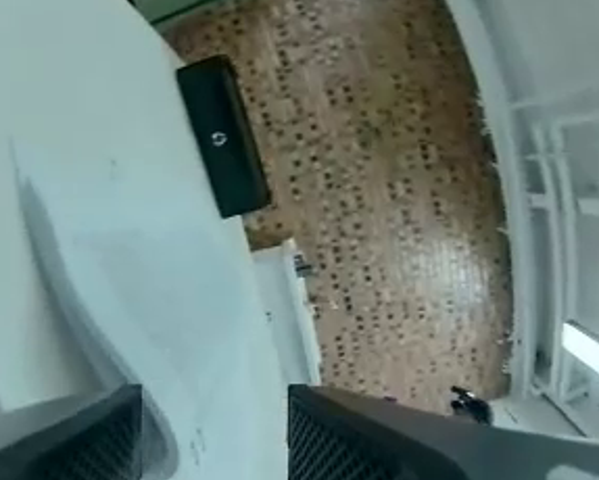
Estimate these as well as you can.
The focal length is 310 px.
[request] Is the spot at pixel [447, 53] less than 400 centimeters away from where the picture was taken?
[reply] Yep.
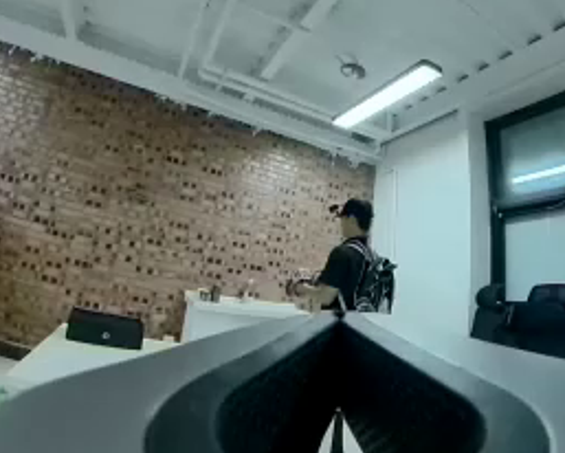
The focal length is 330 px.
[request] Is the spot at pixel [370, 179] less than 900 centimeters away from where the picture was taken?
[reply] Yep.
